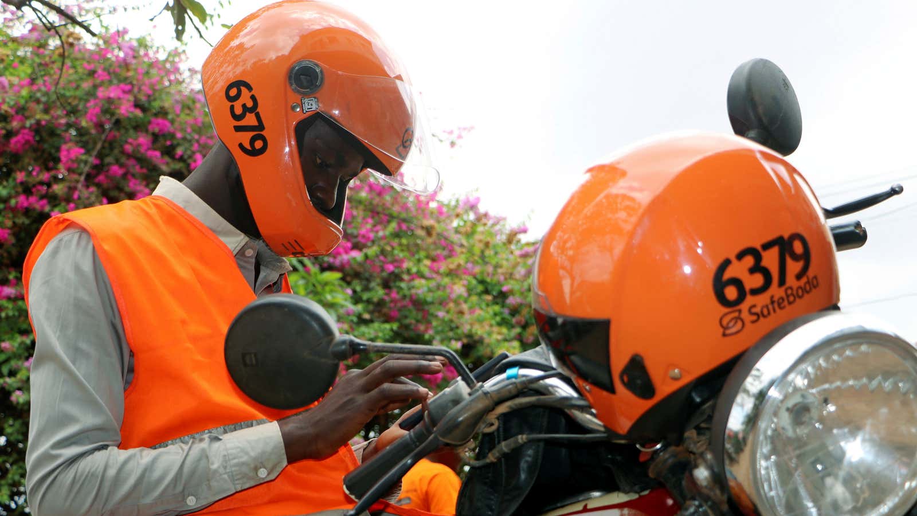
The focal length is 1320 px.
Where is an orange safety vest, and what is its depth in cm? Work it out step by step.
Pixel: (188, 344)
Opposite edges: (103, 207), (293, 512)
Size in pixels = sqrt((293 - 103)**2 + (512 - 207)**2) = 359 px
Real size ~ 43.3 cm
Depth = focal length * real size / size in pixels = 1320 * 43.3 / 359 = 159.2 cm
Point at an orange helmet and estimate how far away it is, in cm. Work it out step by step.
Pixel: (676, 272)
Opposite edges: (563, 368), (794, 170)
Size in pixels = sqrt((794 - 563)**2 + (368 - 170)**2) = 304 px
Real size ~ 26.8 cm
Depth = focal length * real size / size in pixels = 1320 * 26.8 / 304 = 116.4 cm
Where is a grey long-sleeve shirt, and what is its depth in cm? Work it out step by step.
Pixel: (103, 381)
Opposite edges: (81, 230), (138, 513)
Size in pixels = sqrt((138 - 81)**2 + (513 - 230)**2) = 289 px
Real size ~ 32.7 cm
Depth = focal length * real size / size in pixels = 1320 * 32.7 / 289 = 149.4 cm
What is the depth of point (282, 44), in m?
1.806
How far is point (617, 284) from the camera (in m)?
1.150
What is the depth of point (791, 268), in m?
1.158
